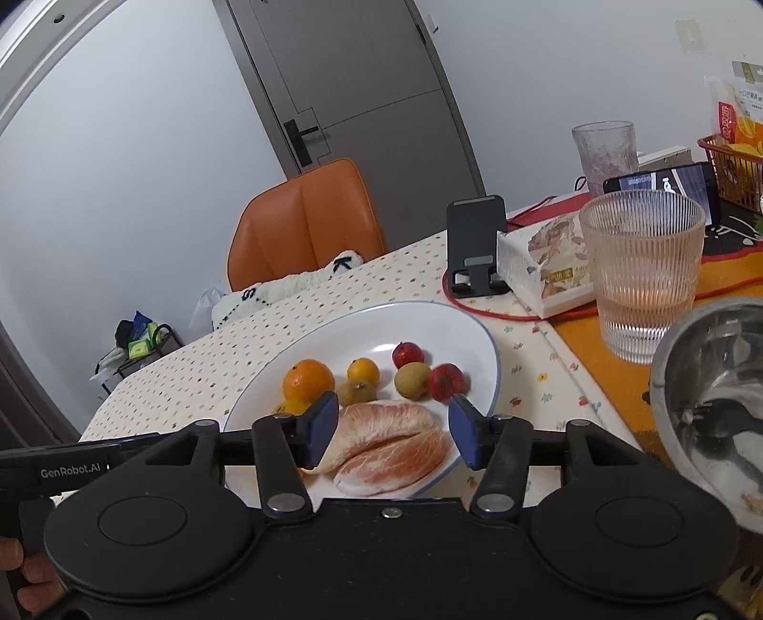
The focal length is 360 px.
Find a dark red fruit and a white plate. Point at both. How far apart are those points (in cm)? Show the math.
Dark red fruit: pixel (406, 352), depth ≈ 26.6 cm
White plate: pixel (448, 334), depth ≈ 26.0 cm
Offset in the image plane ≈ 3.4 cm
Depth offset = 26.6 - 26.0 = 0.6 cm
Distance = √(offset in the image plane² + depth offset²) = √(3.4² + 0.6²) = 3.5 cm
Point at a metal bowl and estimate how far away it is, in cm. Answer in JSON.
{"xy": [692, 375], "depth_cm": 14.2}
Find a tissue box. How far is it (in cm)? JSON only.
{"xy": [541, 259], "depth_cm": 24.1}
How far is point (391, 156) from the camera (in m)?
1.57
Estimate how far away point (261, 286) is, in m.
0.80
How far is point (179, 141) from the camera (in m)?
1.37
